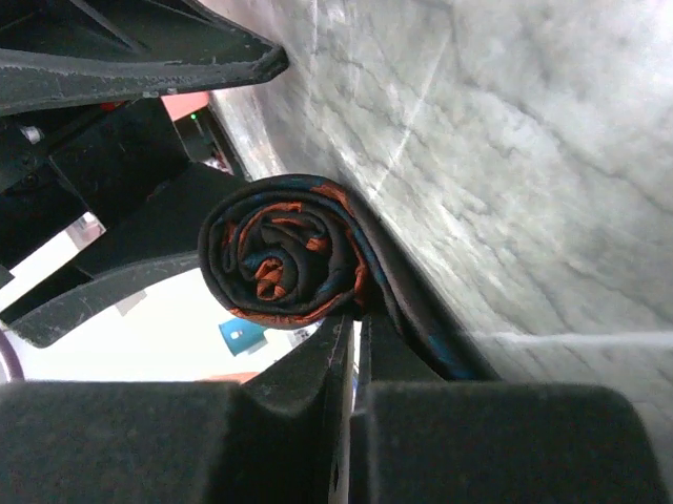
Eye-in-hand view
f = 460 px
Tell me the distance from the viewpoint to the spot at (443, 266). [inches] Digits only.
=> 3.6
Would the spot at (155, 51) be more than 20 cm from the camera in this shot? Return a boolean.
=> False
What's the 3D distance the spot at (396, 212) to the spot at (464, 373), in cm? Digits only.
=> 3.9
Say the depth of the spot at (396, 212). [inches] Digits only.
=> 4.1
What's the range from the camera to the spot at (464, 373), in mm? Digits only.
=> 99
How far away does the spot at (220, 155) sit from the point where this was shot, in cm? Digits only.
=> 52.9
